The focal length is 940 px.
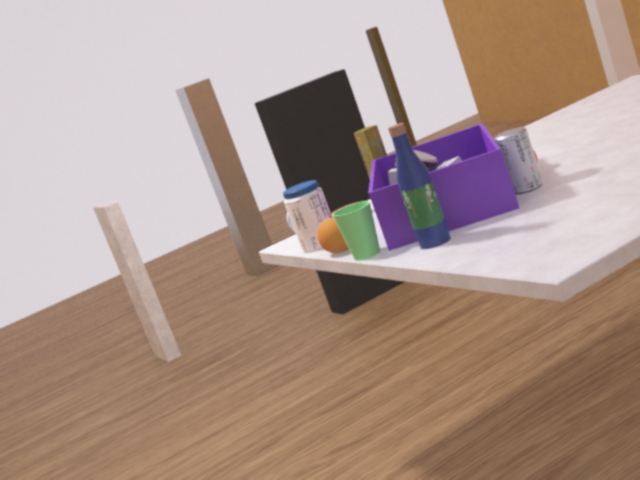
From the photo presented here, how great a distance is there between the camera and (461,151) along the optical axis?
6.951ft

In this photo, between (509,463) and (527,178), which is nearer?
(527,178)

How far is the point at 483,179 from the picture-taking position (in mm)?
1756

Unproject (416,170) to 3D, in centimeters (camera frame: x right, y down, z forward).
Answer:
(17.4, -12.5, 168.4)

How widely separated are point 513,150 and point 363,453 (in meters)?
1.007

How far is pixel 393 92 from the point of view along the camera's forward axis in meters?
3.880

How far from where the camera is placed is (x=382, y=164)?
84.23 inches

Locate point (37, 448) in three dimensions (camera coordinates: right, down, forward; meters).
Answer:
(-1.039, 0.767, 3.443)

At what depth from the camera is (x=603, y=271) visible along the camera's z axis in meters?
1.345

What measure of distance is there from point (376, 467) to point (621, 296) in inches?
39.96

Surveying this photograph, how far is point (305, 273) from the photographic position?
4545mm

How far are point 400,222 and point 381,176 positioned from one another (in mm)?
376

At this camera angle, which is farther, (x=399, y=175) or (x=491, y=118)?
(x=491, y=118)

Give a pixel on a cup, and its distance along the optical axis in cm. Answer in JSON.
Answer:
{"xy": [358, 229], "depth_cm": 178.6}

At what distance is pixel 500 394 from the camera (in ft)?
8.259

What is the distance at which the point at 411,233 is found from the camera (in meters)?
1.792

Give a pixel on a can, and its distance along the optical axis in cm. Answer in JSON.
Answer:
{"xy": [520, 160], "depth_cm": 184.0}

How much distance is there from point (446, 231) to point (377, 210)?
146mm

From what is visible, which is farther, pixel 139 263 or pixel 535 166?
pixel 139 263
